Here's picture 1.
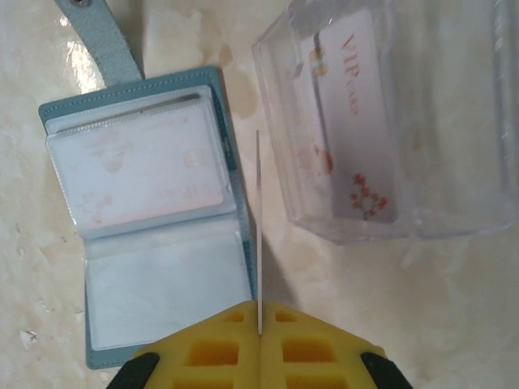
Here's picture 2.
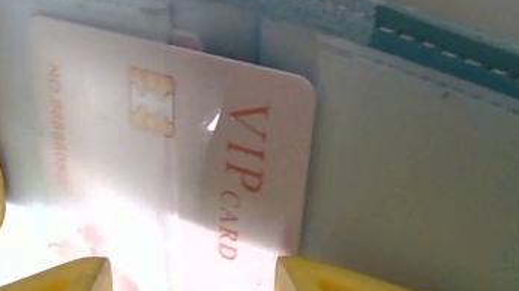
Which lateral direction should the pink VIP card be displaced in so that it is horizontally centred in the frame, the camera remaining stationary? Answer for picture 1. left
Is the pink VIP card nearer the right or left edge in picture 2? left
